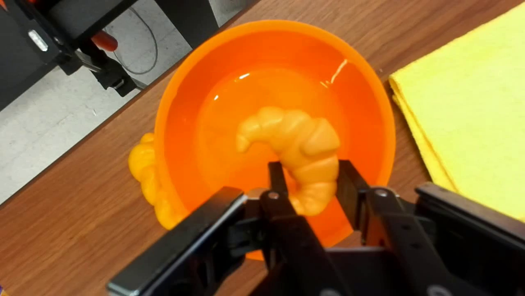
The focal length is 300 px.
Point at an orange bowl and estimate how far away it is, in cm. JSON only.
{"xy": [274, 63], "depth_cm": 22.9}
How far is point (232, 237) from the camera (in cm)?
11.6
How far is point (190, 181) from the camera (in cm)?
22.1
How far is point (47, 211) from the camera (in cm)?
24.2
